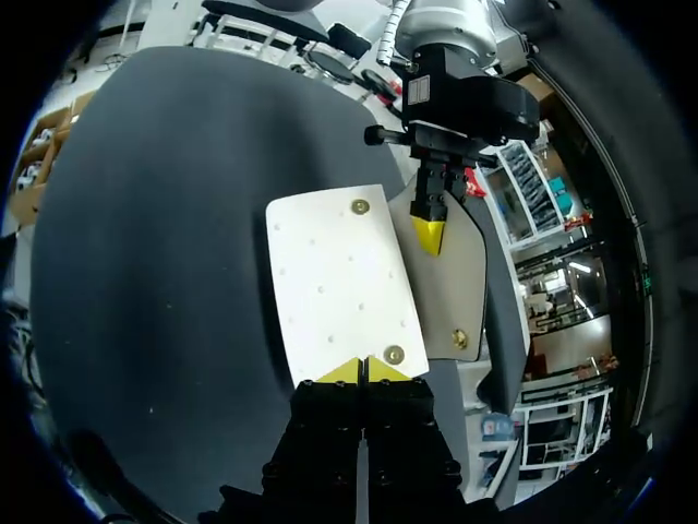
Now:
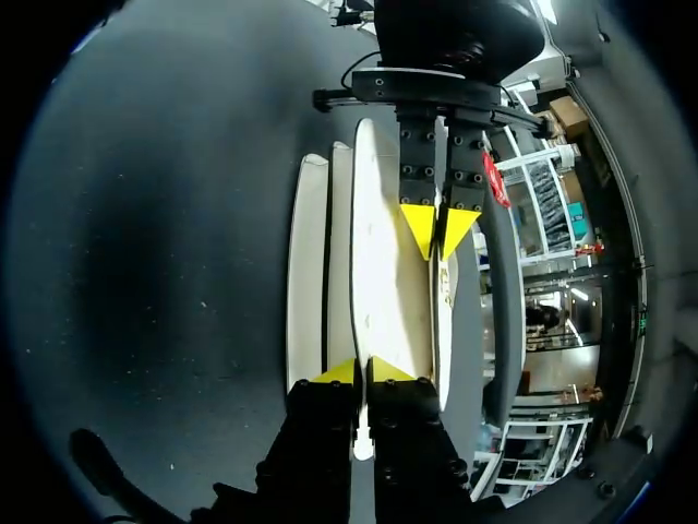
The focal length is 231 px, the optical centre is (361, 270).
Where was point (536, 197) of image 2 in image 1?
[515, 180]
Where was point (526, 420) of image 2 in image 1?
[546, 403]
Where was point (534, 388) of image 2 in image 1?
[552, 368]
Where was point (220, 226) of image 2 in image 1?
[174, 267]
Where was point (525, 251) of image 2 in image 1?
[515, 236]
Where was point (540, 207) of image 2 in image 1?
[522, 190]
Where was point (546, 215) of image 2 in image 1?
[529, 196]
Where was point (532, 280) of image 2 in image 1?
[532, 262]
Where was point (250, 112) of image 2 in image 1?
[184, 188]
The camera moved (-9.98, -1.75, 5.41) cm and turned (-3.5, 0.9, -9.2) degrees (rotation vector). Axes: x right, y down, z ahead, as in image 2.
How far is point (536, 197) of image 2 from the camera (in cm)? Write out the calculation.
Same point in image 1: (515, 180)
Lens distortion: too large to triangulate
Depth by eye ≈ 195.5 cm
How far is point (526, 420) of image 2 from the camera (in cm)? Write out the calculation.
Same point in image 1: (546, 403)
Lens distortion: too large to triangulate
Depth by eye ≈ 184.5 cm
